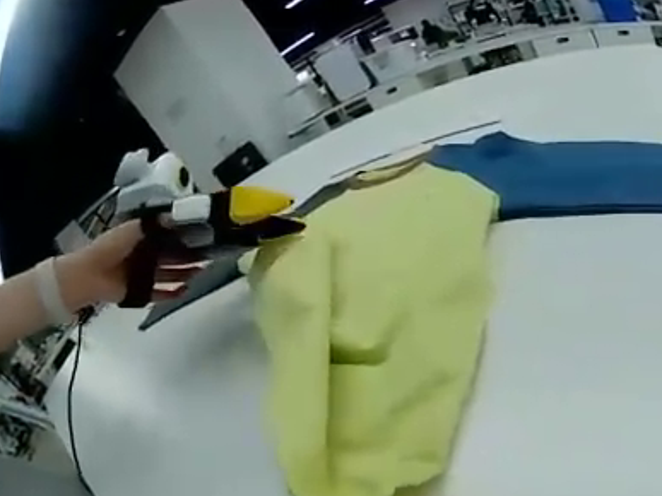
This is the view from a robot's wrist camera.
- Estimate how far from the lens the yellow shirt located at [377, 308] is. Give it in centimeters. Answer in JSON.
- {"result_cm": 20.5}
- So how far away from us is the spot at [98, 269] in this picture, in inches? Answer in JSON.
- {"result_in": 11.4}
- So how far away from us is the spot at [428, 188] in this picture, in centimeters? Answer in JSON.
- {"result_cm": 33.5}
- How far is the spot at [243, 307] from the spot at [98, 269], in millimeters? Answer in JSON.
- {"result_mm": 158}
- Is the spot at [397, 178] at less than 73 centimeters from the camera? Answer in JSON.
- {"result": true}
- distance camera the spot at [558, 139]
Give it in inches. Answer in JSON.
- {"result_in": 11.9}
